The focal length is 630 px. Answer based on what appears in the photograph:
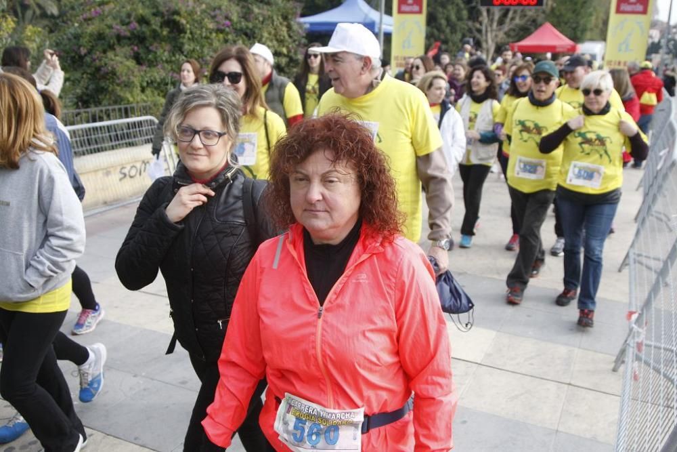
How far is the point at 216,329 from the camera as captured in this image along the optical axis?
98.6 inches

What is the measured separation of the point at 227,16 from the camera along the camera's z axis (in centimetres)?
1163

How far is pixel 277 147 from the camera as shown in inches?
77.4

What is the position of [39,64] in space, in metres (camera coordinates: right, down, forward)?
(-4.95, -2.67, 10.35)

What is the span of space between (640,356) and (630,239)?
4453 millimetres

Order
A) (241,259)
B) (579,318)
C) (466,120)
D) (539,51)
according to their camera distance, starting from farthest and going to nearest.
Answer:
1. (539,51)
2. (466,120)
3. (579,318)
4. (241,259)

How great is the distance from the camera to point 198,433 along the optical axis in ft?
8.46

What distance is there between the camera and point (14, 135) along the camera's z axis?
8.77ft

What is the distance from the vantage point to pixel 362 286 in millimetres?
1804

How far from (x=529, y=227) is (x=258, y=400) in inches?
136

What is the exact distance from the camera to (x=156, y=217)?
2.37 m

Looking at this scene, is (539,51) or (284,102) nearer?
(284,102)

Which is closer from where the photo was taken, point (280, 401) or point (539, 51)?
point (280, 401)

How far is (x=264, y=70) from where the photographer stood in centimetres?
527

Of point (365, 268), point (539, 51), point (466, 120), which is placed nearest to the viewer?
point (365, 268)

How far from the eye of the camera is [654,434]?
2379mm

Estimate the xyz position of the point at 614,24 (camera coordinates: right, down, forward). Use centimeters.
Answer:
(563, -411, 1276)

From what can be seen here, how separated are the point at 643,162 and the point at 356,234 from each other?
41.0 feet

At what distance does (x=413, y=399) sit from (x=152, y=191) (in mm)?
1389

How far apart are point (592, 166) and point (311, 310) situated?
3.65m

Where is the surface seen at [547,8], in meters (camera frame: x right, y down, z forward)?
(12.56, -13.07, 37.62)

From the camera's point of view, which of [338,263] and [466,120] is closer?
[338,263]

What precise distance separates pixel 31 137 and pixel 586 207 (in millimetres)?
3972
